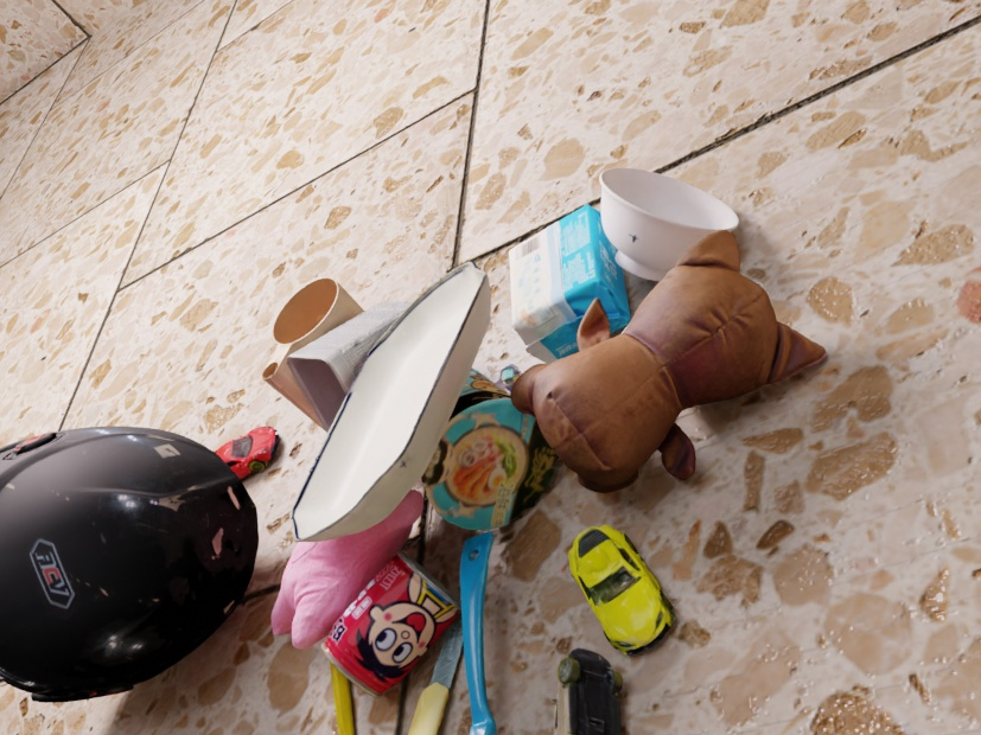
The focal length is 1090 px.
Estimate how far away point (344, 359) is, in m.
0.947
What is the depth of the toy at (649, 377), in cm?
77.7
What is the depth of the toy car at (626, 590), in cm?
73.8
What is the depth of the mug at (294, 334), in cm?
105.9
